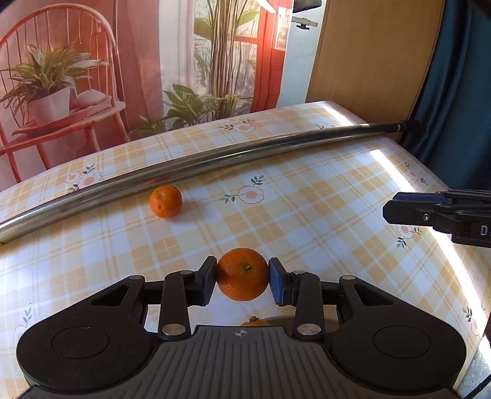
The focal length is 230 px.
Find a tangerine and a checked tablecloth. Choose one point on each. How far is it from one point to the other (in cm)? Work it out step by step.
Tangerine: at (242, 274), depth ≈ 12.8 cm
Checked tablecloth: at (322, 215), depth ≈ 26.3 cm
Gap across the image ≈ 10.0 cm
Depth gap = 26.3 − 12.8 = 13.5 cm
Distance = √(gap across the image² + depth gap²) = √(10.0² + 13.5²) = 16.8 cm
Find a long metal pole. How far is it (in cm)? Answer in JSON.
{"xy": [215, 161], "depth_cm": 28.4}
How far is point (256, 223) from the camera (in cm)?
24.8
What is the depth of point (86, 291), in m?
0.175
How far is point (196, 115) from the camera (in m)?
0.657
